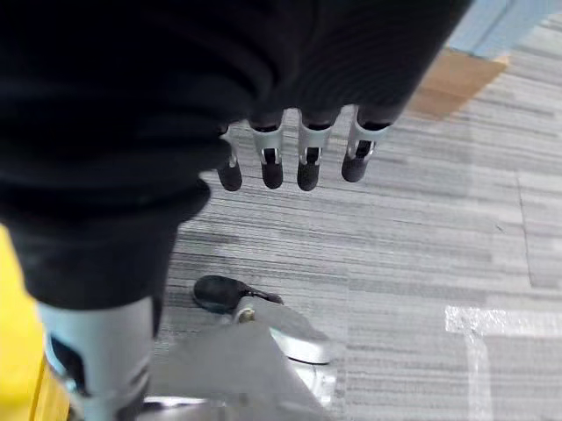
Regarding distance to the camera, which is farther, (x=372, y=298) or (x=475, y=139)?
(x=475, y=139)

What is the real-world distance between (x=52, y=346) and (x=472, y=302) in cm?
80.8

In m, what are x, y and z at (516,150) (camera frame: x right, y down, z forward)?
(0.683, -0.202, 0.759)

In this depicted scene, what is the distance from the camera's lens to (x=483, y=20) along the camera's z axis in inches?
20.42

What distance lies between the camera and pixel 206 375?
15.0cm

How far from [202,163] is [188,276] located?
1.759 ft

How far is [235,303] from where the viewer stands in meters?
0.547

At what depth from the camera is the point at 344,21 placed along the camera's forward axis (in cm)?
6.1

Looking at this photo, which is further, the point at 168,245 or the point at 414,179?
the point at 414,179

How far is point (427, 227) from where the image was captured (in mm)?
681

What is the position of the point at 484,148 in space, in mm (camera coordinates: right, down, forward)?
(583, -203, 749)

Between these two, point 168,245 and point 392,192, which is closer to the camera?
point 168,245

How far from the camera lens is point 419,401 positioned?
0.594 meters

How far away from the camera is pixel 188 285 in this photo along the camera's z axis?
566 millimetres

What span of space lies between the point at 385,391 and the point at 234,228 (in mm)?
474

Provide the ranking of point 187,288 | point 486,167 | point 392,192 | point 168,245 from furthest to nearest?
point 486,167
point 392,192
point 187,288
point 168,245

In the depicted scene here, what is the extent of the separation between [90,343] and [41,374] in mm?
344

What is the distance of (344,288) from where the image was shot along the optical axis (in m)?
0.623

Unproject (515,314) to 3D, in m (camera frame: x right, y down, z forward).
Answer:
(0.589, 0.216, 0.659)

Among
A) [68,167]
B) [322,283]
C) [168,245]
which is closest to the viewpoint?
[68,167]

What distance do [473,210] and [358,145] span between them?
0.736 metres

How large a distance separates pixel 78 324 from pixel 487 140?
0.975 meters

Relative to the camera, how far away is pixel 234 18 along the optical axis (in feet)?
0.166
